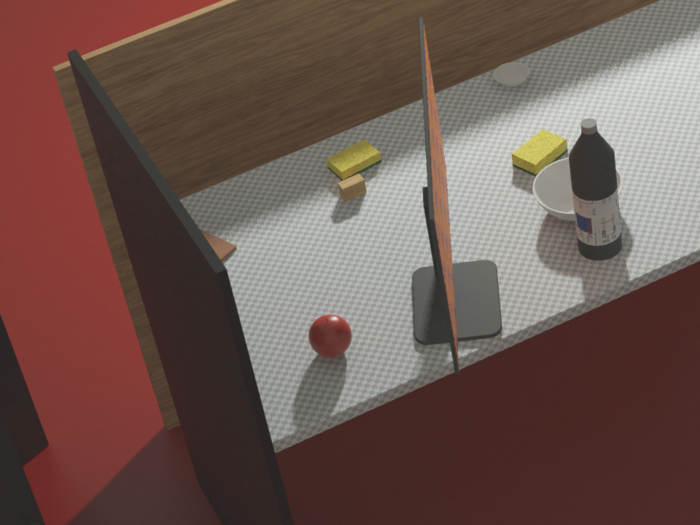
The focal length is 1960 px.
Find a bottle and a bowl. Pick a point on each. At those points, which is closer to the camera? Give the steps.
Bottle: pixel (595, 195), depth ≈ 375.3 cm
Bowl: pixel (511, 74), depth ≈ 436.2 cm
Comparison: 375.3 < 436.2
Closer: bottle
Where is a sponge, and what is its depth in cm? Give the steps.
Pixel: (539, 152)
Edges: (520, 168), (559, 136)
Size in the image = √((559 − 520)² + (168 − 136)²) = 50 px
True size ≈ 11.2 cm
Distance = focal length × true size ÷ size in the image = 1960 × 11.2 ÷ 50 = 439.0 cm
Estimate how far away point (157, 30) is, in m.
4.22
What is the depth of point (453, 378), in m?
4.88
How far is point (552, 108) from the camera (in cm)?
425.3
